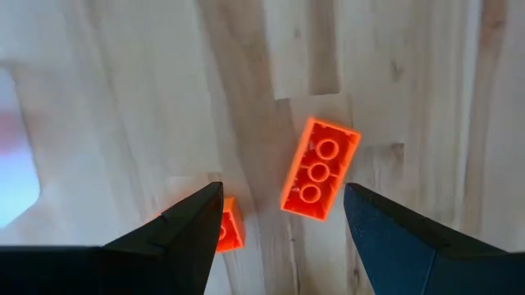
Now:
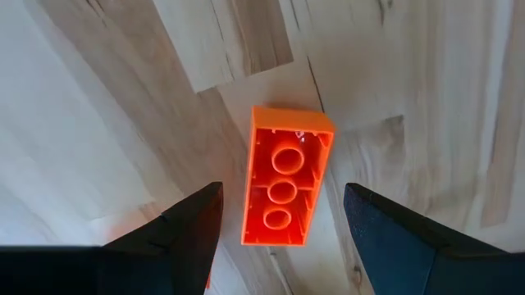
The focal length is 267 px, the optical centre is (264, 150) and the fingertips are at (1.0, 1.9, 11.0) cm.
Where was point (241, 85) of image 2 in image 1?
[304, 101]
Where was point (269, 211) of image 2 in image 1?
[306, 186]
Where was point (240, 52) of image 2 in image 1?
[310, 79]
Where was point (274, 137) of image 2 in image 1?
[322, 131]
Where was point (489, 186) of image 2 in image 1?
[464, 211]
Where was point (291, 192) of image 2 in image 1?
[325, 173]
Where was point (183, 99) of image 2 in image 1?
[266, 102]
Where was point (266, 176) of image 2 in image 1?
[310, 158]
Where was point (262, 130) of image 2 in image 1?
[316, 124]
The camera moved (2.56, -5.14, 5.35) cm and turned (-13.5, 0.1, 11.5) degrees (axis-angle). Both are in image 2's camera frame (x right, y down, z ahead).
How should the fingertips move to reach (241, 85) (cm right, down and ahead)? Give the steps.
Same point in image 1: (304, 101)
Lens distortion: small
Corrected for the turn = (304, 101) rotated by (13.5, -0.1, -11.5) degrees = (289, 24)
Disparity in y = 24 - 85 = -61 px
Pixels from centre = 24 - 150 = -126 px
Depth = (focal length · move down - pixels from centre · move ahead) / disparity = (267 · (-5.14) - (-126) · 5.35) / (-61) = (-1372.38 - (-674.1)) / (-61) = -698.28 / (-61) = 11.4 cm
Right of the camera = (x - centre x) · depth / focal length = (241 - 264) · 11.4 / 267 = -1.0 cm
Down from the camera = (y - centre y) · depth / focal length = (85 - 150) · 11.4 / 267 = -2.8 cm
Offset = (right, down, depth) - fingertips = (-1.0, -2.8, 11.4) - (1.0, 1.9, 11.0) = (-2.0, -4.7, 0.4) cm
Is that point where the fingertips would close? no
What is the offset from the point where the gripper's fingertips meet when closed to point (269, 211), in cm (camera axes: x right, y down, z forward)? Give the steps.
Same point in image 1: (306, 186)
Lens distortion: small
Corrected for the turn = (306, 186) rotated by (13.5, -0.1, -11.5) degrees = (306, 114)
Disparity in y = 114 - 211 = -97 px
Pixels from centre = 114 - 150 = -36 px
Depth = (focal length · move down - pixels from centre · move ahead) / disparity = (267 · (-5.14) - (-36) · 5.35) / (-97) = (-1372.38 - (-192.6)) / (-97) = -1179.78 / (-97) = 12.2 cm
Right of the camera = (x - centre x) · depth / focal length = (269 - 264) · 12.2 / 267 = 0.2 cm
Down from the camera = (y - centre y) · depth / focal length = (211 - 150) · 12.2 / 267 = 2.8 cm
Offset = (right, down, depth) - fingertips = (0.2, 2.8, 12.2) - (1.0, 1.9, 11.0) = (-0.8, 0.9, 1.2) cm
Is that point where the fingertips would close? maybe
